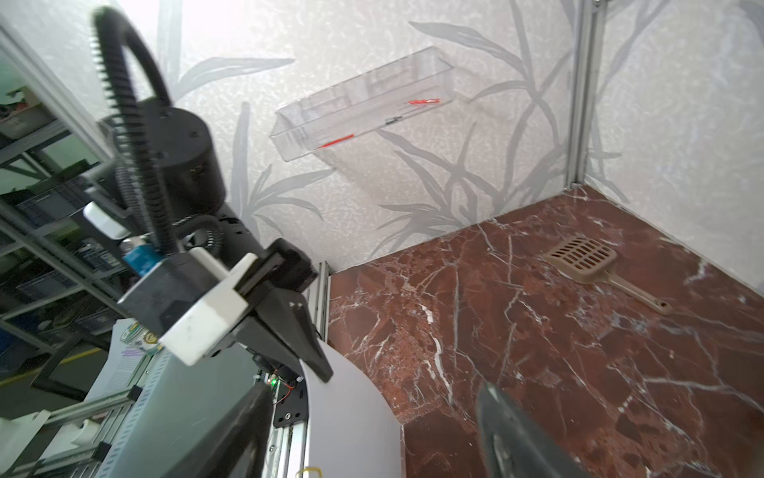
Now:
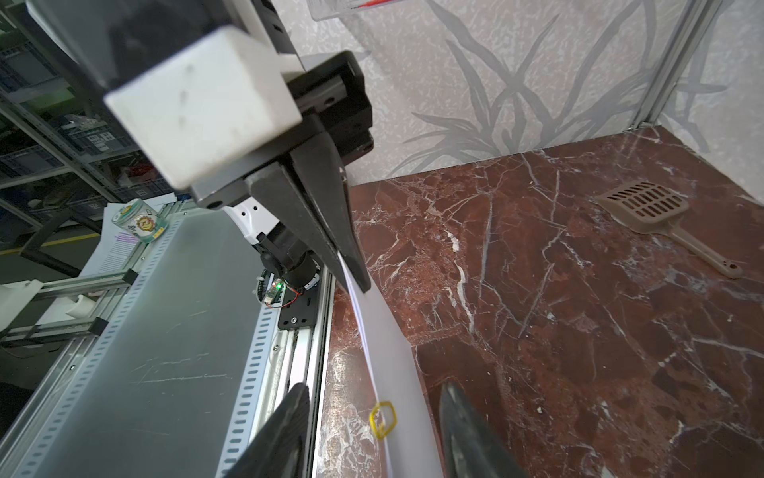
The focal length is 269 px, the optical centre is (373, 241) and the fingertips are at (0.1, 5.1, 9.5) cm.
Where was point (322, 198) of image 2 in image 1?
[282, 328]
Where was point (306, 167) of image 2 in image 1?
[267, 313]
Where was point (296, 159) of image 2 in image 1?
[259, 311]
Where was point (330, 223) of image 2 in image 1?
[290, 342]
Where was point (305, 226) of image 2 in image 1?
[274, 349]
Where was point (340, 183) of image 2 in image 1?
[291, 314]
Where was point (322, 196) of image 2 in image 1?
[282, 327]
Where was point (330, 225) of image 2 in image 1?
[291, 343]
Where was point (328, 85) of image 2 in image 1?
[270, 260]
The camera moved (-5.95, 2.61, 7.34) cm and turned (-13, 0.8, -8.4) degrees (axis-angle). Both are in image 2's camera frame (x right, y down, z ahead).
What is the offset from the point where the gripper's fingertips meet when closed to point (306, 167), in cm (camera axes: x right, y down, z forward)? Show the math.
Same point in image 1: (267, 313)
Lens distortion: small, but non-square pixels can throw off triangulation
Depth by eye ≈ 12.8 cm
Right of the camera ≈ -3.2 cm
Down from the camera ≈ -3.3 cm
From the fingertips = (right, down, depth) − fingertips = (-3.2, -3.3, 12.8) − (0.1, 5.1, 9.5) = (-3.3, -8.4, 3.3) cm
Between the fingers? no
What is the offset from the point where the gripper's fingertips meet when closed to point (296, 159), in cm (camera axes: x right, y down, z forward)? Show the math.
Same point in image 1: (259, 311)
Lens distortion: small, but non-square pixels can throw off triangulation
Depth by eye ≈ 12.6 cm
Right of the camera ≈ -3.6 cm
Down from the camera ≈ -3.6 cm
From the fingertips = (right, down, depth) − fingertips = (-3.6, -3.6, 12.6) − (0.1, 5.1, 9.5) = (-3.7, -8.7, 3.1) cm
Between the fingers? no
